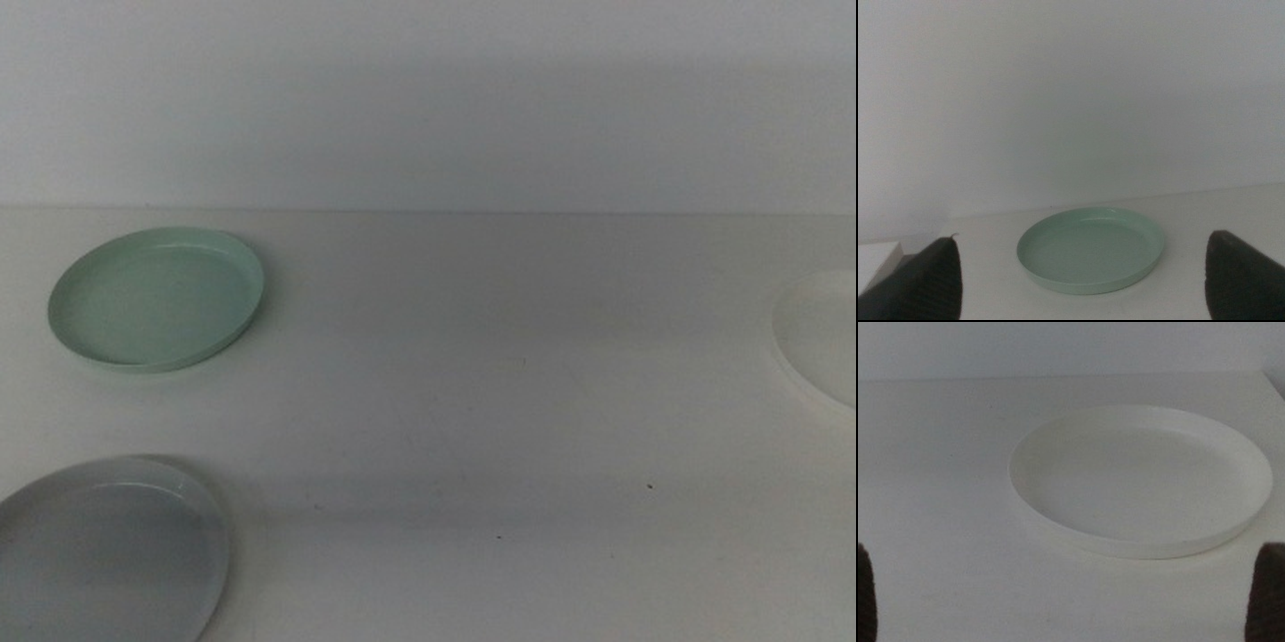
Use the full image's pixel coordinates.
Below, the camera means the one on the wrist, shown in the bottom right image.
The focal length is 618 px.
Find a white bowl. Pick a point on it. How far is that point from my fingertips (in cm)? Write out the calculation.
Where the fingertips would meet: pixel (1064, 589), depth ~ 11.9 cm
White bowl: pixel (1141, 478), depth ~ 46.4 cm
Ahead = object depth - fingertip depth = 46.4 - 11.9 = 34.5 cm
Right of the fingertips ~ 7.8 cm
Down from the fingertips ~ 0.9 cm
Distance = sqrt(ahead**2 + right**2 + down**2) = sqrt(34.5**2 + 7.8**2 + 0.9**2) = 35.4 cm
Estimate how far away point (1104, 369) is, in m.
0.648
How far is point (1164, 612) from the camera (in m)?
0.350
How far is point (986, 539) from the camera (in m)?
0.409
